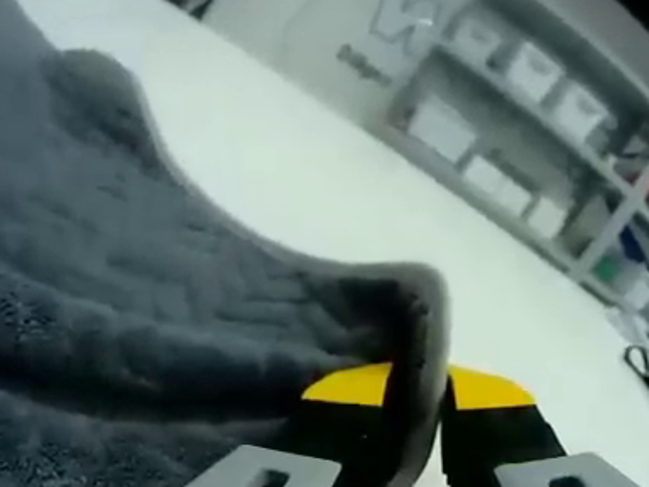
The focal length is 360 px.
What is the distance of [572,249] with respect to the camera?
7.291ft

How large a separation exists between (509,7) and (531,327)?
2303mm

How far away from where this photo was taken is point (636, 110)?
5.169 ft

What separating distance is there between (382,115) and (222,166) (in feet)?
5.867

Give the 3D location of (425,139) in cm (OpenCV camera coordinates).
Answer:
(58.5, -61.5, 200.7)

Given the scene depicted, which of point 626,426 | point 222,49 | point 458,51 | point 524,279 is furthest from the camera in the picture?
point 458,51

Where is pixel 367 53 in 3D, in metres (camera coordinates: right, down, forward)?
(0.256, -1.335, 2.280)

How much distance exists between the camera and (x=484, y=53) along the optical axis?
5.447 feet

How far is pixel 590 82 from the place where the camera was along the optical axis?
1811 mm

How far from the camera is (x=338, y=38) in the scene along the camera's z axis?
2283 mm

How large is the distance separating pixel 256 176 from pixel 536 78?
180.5cm

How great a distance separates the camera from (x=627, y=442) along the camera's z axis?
0.681 ft

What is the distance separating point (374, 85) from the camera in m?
2.346

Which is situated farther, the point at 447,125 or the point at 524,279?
the point at 447,125

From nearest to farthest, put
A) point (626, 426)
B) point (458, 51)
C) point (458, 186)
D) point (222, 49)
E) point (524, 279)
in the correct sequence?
1. point (626, 426)
2. point (524, 279)
3. point (222, 49)
4. point (458, 51)
5. point (458, 186)

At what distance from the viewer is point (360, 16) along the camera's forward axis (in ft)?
7.186

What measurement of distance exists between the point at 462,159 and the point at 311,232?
2.047 meters

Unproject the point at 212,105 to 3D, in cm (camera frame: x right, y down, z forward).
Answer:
(-13.1, -14.5, 36.6)

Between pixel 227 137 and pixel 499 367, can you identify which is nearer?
pixel 499 367

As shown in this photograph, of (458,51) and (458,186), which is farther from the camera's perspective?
(458,186)

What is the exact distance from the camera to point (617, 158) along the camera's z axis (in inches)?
75.76

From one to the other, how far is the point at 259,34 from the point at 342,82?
0.763 meters

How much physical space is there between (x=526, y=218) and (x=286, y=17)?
2220 millimetres
